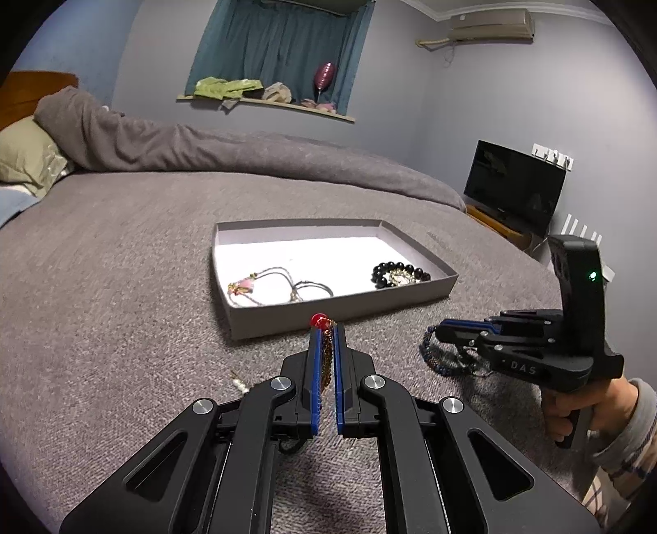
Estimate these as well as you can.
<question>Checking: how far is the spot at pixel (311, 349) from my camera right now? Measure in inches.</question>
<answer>The spot at pixel (311, 349) lies at roughly 3.9 in from the camera.</answer>
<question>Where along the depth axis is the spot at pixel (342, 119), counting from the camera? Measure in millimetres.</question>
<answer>From where the picture was taken, the spot at pixel (342, 119) is about 2081 mm away.</answer>
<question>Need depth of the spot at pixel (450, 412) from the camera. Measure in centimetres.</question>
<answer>From the lens, the spot at pixel (450, 412) is about 6.1 cm away.</answer>
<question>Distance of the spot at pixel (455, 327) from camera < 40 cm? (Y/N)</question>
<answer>Y</answer>
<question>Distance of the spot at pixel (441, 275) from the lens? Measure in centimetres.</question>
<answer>The camera sees the spot at pixel (441, 275) at a depth of 34.4 cm.</answer>
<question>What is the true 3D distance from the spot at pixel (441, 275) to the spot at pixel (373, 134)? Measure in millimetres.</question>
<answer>The distance of the spot at pixel (441, 275) from the spot at pixel (373, 134) is about 2364 mm.</answer>
